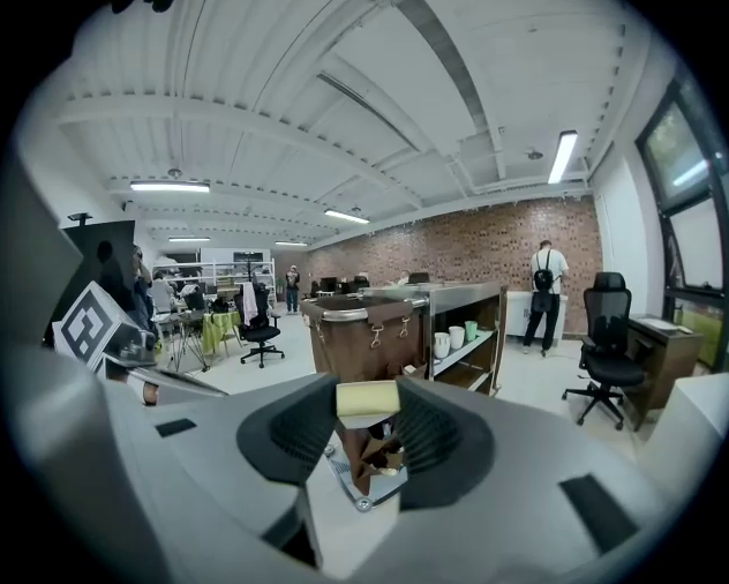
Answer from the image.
Which would the camera see as farther away: the spot at 268,259 or the spot at 482,266?
a. the spot at 482,266 b. the spot at 268,259
Answer: b
Could you estimate how much farther the spot at 418,236 is from the camera than the spot at 502,302?
a. 296 centimetres b. 839 centimetres c. 498 centimetres
Answer: a
Quick one: depth of the spot at 425,309?
a. 54 centimetres b. 250 centimetres c. 116 centimetres
Answer: a
Distance of the spot at 478,354 from the lens?
a. 104 centimetres b. 52 centimetres c. 73 centimetres d. 147 centimetres
Answer: a
Give the depth of the spot at 232,386 relative to the camera.
a. 165 centimetres b. 111 centimetres
Answer: a
